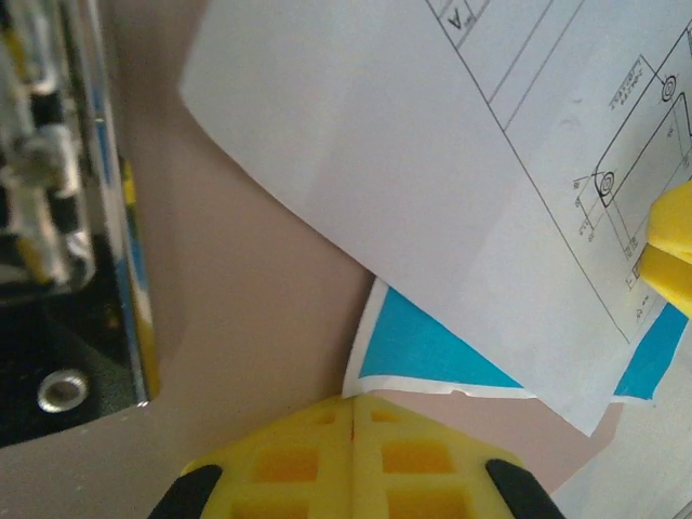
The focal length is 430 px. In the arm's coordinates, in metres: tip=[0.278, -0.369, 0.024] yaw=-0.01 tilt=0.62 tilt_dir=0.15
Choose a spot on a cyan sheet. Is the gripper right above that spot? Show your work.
Cyan sheet: pixel (433, 353)
Where the gripper would land: (346, 410)
Gap right in the picture ≈ 0.026 m
Gap up in the picture ≈ 0.005 m
Picture right, in the arm's axes = (cos(yaw), sin(yaw)) = (cos(-0.01), sin(-0.01)) = (1.000, -0.010)
Picture up, in the arm's axes = (-sin(yaw), cos(yaw)) = (0.010, 1.000)
Move = gap right · picture right + gap up · picture up = 0.026 · (1.000, -0.010) + 0.005 · (0.010, 1.000) = (0.026, 0.005) m
New position = tip + move = (0.278, -0.369) + (0.026, 0.005) = (0.304, -0.364) m
Length of the move = √(0.026² + 0.005²) = 0.026 m
Lined up (within 0.02 m)? 0.026 ≥ 0.02, so no
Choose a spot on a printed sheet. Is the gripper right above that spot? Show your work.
Printed sheet: pixel (433, 162)
Where the gripper would land: (346, 410)
Gap right in the picture ≈ 0.021 m
Gap up in the picture ≈ 0.052 m
Picture right, in the arm's axes = (cos(yaw), sin(yaw)) = (cos(-0.01), sin(-0.01)) = (1.000, -0.010)
Picture up, in the arm's axes = (-sin(yaw), cos(yaw)) = (0.010, 1.000)
Move = gap right · picture right + gap up · picture up = 0.021 · (1.000, -0.010) + 0.052 · (0.010, 1.000) = (0.022, 0.052) m
New position = tip + move = (0.278, -0.369) + (0.022, 0.052) = (0.300, -0.317) m
Length of the move = √(0.022² + 0.052²) = 0.056 m
Lined up (within 0.02 m)? 0.056 ≥ 0.02, so no
